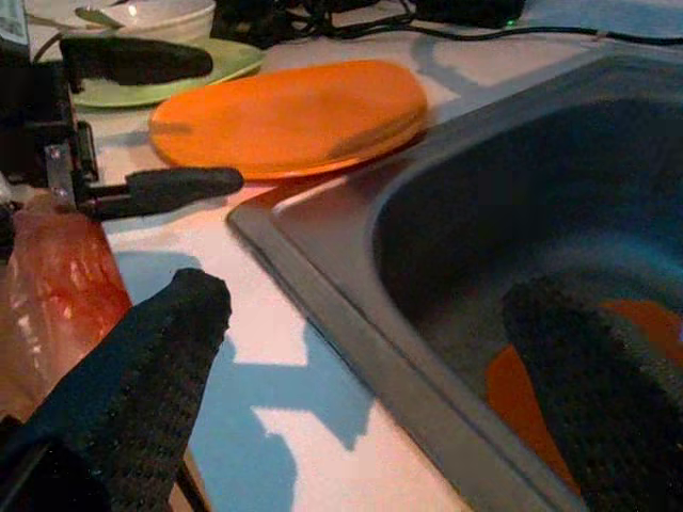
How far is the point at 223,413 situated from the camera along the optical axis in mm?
171

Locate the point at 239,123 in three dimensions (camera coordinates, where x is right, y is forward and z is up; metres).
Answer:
(-0.088, 0.375, 0.111)

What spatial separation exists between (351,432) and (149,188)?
5.76 inches

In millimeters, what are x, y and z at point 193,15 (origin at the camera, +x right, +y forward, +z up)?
(-151, 439, 242)

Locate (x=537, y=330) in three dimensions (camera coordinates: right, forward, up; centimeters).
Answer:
(4.1, 8.9, -1.7)

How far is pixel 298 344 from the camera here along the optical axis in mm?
194

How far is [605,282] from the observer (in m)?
0.417

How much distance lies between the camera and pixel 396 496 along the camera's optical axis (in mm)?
140

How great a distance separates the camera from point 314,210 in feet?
0.895

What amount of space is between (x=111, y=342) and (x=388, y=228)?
0.232 meters

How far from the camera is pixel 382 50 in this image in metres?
0.521

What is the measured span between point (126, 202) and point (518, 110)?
309 mm

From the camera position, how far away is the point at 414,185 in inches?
11.95

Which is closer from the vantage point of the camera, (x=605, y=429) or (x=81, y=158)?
(x=605, y=429)

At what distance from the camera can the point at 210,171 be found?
0.224m

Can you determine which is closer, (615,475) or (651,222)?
(615,475)

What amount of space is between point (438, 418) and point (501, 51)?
0.444 m

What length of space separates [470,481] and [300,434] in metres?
0.062

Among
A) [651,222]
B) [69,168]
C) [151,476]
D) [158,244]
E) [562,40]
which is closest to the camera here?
[151,476]

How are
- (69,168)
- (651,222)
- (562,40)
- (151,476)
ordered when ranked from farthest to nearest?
(562,40) > (651,222) > (69,168) > (151,476)

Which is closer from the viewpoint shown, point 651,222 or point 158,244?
point 158,244

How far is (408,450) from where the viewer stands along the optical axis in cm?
15.2

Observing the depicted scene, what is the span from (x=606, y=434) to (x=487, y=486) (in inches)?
3.26
